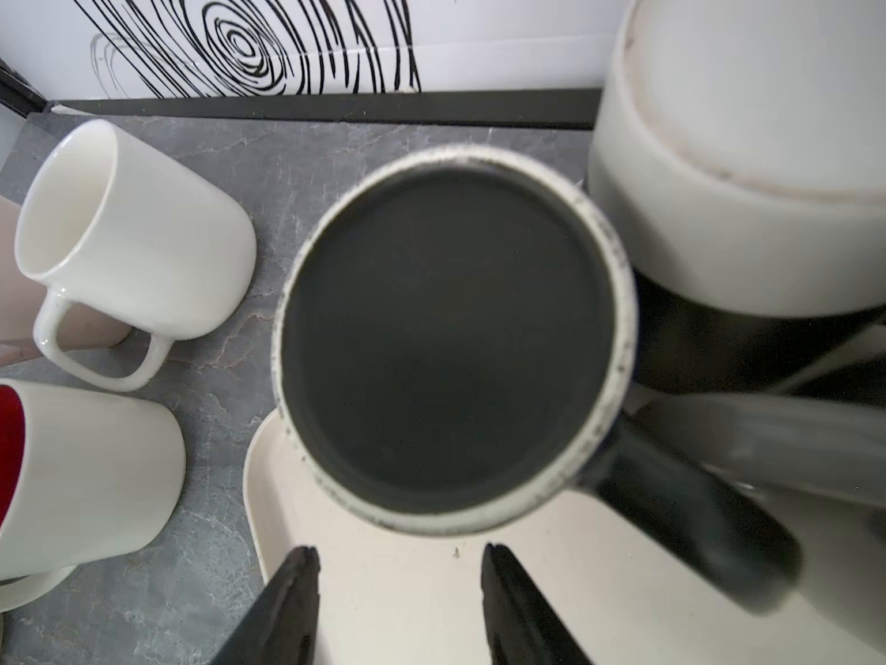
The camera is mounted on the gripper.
Question: Swinging the camera to the right, is the grey mug at [845, 443] lost from view later or earlier than the middle of the current shot?
Answer: later

Question: If the dark mug at [452, 342] were pushed straight away from the grey mug at [845, 443], which way would it move from the camera's view, left or right?
Answer: left

Question: If the image were flipped vertically, which would be further left, the dark mug at [452, 342] or the white mug at [779, 150]?
Answer: the dark mug

